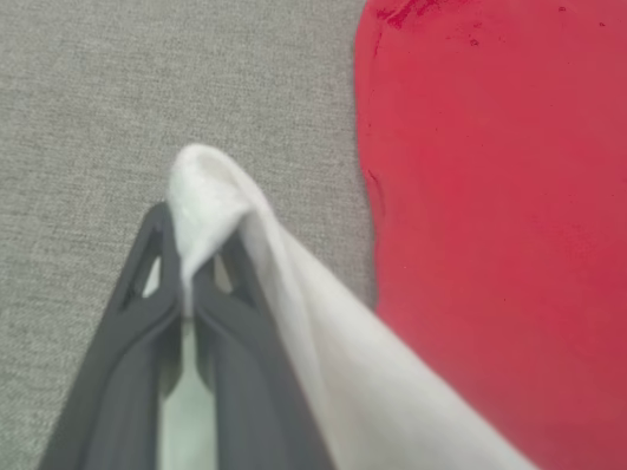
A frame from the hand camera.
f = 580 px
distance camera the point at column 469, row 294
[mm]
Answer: approximately 172 millimeters
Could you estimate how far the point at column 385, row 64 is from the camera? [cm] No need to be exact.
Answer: approximately 24 centimeters
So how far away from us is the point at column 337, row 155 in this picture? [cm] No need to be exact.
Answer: approximately 20 centimeters
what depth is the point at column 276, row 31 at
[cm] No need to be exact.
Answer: approximately 24 centimeters
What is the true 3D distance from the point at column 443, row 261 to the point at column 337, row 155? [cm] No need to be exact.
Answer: approximately 5 centimeters
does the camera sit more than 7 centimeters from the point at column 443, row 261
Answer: yes
